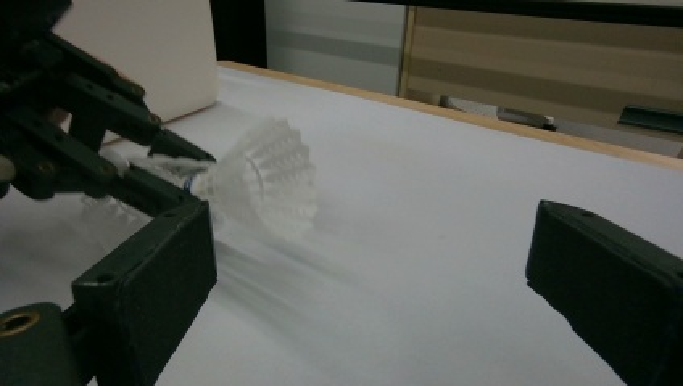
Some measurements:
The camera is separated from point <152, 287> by 0.066 m.
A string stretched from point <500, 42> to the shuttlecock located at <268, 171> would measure 1.320 m.
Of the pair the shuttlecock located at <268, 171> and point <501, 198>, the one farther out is point <501, 198>.
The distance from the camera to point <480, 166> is 0.328 m.
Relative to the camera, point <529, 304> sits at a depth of 0.193 m.
